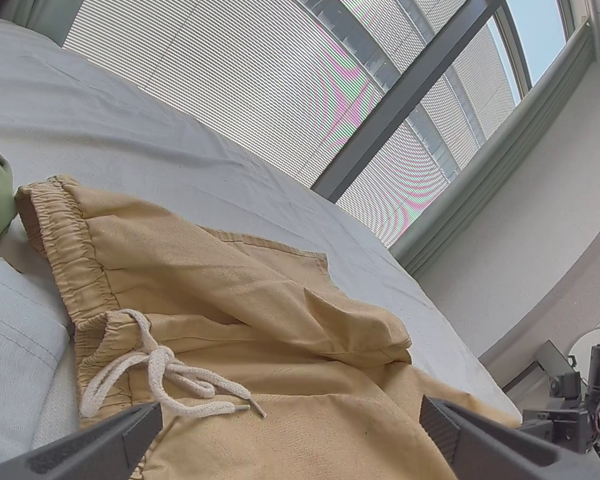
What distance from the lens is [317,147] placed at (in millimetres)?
1392

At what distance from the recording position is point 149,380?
11.8cm

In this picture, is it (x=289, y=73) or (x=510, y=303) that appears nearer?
(x=289, y=73)

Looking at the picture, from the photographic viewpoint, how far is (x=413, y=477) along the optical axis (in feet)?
0.690

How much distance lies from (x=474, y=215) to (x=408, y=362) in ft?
6.496

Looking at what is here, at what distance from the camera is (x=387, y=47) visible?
3.982 feet

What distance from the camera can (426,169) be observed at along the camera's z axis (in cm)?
168.5

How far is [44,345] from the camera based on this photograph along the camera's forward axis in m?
0.102

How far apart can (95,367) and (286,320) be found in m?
0.146

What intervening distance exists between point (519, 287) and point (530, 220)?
48.4 centimetres

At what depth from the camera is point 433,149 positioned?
5.308ft

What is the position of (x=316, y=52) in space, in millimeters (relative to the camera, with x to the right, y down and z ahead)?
(77, -818, 1101)

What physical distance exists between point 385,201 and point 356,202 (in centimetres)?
22.2

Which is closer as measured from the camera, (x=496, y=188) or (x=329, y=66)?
(x=329, y=66)

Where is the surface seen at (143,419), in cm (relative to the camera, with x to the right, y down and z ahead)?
(-5.0, 5.7, 7.0)

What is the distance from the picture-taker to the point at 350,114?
1.353 meters

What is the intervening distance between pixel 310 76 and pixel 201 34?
0.493 meters

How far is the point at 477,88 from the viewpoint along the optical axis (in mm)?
1479

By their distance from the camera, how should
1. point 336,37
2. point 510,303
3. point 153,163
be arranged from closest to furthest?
point 153,163 < point 336,37 < point 510,303

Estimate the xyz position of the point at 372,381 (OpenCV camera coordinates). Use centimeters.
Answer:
(8.5, 16.0, 29.1)

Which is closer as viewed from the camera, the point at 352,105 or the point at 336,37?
the point at 336,37

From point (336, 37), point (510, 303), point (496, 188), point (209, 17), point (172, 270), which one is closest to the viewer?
point (172, 270)

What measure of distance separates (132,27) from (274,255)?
1.023 metres
